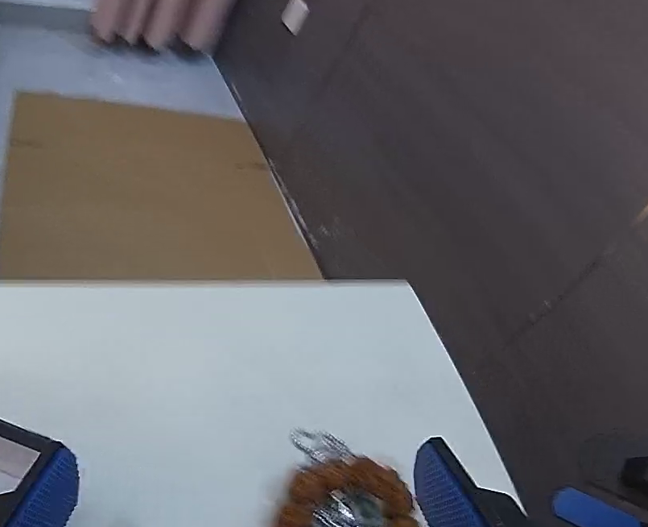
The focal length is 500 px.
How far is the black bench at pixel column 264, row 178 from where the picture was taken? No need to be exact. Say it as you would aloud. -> Black bench not found.
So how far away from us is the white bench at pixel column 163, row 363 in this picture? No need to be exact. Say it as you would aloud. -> Twenty-seven centimetres.
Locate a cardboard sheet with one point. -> column 131, row 185
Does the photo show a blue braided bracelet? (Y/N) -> N.
